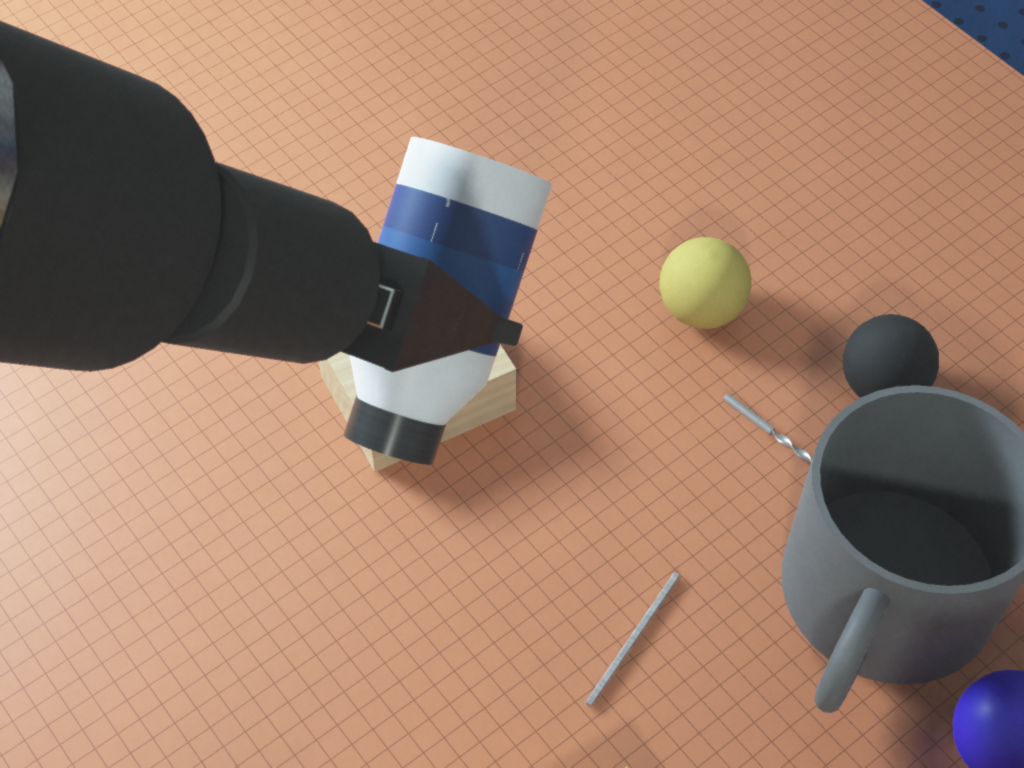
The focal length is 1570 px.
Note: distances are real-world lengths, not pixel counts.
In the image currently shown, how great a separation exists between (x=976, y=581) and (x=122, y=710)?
335 millimetres

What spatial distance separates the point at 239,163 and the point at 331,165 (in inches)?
1.73

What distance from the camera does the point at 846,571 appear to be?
21.73 inches

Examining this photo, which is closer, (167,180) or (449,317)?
(167,180)

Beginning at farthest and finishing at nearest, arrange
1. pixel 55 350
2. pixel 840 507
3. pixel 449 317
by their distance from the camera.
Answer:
pixel 840 507 → pixel 449 317 → pixel 55 350

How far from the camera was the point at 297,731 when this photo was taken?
1.928 feet

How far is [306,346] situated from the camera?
1.201 ft

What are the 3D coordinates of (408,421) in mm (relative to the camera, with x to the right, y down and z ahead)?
(-32, 12, 481)

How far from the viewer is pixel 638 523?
0.637 metres

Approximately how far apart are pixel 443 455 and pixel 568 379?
66 millimetres

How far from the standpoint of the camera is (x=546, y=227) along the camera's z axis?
0.725m

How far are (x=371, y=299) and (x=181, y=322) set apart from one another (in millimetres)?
56

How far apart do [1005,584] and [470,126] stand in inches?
13.80

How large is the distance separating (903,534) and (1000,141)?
0.231 m

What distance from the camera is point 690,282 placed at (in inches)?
26.12

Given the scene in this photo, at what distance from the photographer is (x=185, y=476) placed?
650 mm

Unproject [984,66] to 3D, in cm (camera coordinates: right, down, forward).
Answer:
(23.6, -15.9, 78.3)

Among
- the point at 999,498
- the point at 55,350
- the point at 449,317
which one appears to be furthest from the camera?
the point at 999,498

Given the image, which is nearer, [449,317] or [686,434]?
[449,317]

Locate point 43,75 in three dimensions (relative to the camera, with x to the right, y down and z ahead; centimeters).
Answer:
(-8.5, -5.6, 28.4)

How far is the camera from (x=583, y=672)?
601 millimetres

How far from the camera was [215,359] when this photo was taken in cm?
68.3

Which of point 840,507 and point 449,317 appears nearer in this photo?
point 449,317
